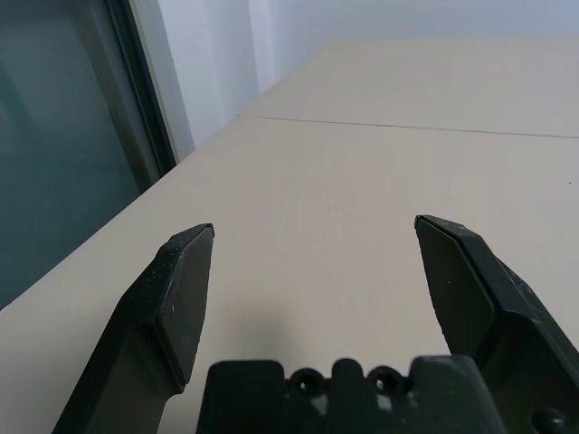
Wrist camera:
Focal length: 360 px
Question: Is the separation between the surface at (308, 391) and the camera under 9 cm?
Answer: Yes.

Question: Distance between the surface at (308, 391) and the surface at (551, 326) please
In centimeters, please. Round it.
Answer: 5

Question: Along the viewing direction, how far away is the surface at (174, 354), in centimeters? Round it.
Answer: 8

